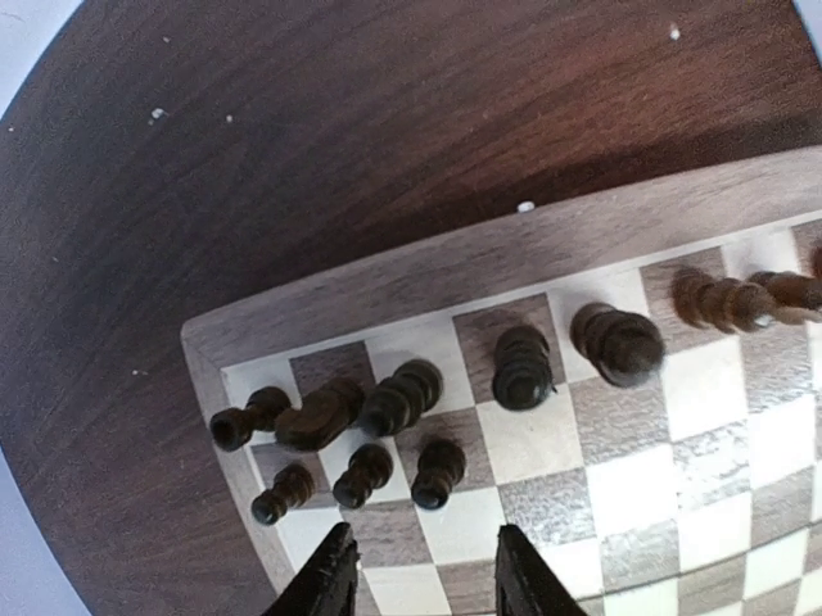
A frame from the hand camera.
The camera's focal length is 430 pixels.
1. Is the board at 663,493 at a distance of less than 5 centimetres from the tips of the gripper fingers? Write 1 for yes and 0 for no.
0
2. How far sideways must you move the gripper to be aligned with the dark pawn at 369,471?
1.9 centimetres left
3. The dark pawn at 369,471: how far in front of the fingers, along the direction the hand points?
~4.0 centimetres
